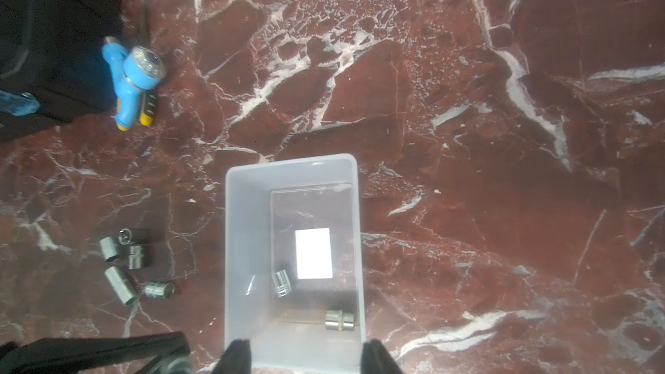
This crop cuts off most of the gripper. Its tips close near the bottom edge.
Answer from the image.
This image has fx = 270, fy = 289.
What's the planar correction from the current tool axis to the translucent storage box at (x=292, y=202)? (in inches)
The sideways and vertical offset from the gripper's axis to the translucent storage box at (x=292, y=202) is 0.5 inches left and 1.8 inches down.
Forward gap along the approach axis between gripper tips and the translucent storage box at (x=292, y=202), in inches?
The along-axis distance from the fingertips to the translucent storage box at (x=292, y=202) works out to 7.6 inches.
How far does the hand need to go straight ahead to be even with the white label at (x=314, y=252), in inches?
Moving straight along its axis, the tool tip reaches the level of the white label at (x=314, y=252) after 6.3 inches.
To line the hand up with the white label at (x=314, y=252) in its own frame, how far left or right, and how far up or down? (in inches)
The in-plane displacement from the gripper axis to the white label at (x=314, y=252) amounts to 0.4 inches right and 3.2 inches down.
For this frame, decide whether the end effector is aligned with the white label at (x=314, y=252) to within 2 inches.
Nope
